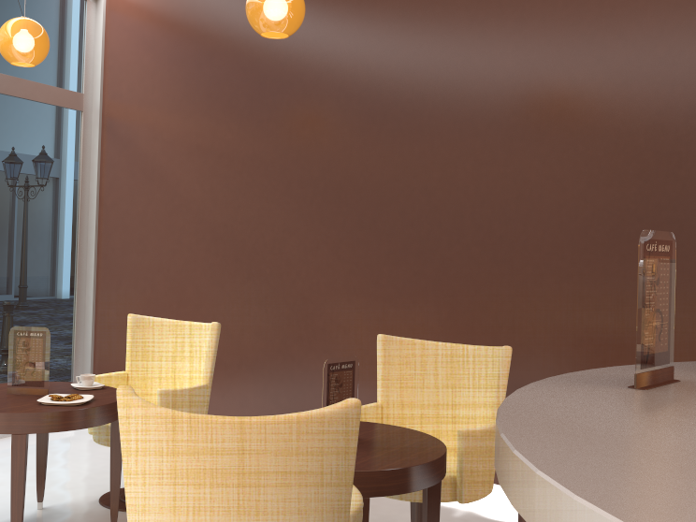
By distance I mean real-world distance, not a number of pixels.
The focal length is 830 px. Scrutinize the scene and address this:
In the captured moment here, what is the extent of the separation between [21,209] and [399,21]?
3.10m

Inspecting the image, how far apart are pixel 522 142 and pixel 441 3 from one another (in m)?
1.08

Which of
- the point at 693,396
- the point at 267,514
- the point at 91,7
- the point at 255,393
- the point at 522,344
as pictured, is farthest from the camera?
the point at 91,7

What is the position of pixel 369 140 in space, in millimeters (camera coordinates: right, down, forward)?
(139, -796, 5472)

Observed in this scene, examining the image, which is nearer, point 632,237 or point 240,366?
point 632,237

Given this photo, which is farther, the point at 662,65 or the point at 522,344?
the point at 522,344

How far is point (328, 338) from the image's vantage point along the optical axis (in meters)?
5.63

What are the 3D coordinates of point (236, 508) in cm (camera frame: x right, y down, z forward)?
(-30, 66, 222)

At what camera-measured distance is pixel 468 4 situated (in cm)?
505

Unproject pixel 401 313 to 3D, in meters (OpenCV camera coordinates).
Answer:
(0.34, 0.34, 5.32)

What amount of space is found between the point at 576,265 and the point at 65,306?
13.2ft

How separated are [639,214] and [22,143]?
4.36 metres

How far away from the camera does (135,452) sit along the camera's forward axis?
2.33m

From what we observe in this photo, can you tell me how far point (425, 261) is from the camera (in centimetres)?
522

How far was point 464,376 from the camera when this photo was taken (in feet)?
13.7

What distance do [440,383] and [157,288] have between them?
2.94 metres

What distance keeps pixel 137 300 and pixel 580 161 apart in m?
3.62

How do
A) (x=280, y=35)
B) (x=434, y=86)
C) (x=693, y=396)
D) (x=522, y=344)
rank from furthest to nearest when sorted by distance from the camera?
(x=434, y=86) > (x=522, y=344) > (x=280, y=35) > (x=693, y=396)

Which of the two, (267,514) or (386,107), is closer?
(267,514)

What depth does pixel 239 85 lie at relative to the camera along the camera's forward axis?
19.8 feet

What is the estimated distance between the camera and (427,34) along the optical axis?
523 cm

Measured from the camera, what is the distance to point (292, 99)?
19.1ft

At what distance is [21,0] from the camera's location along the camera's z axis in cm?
604
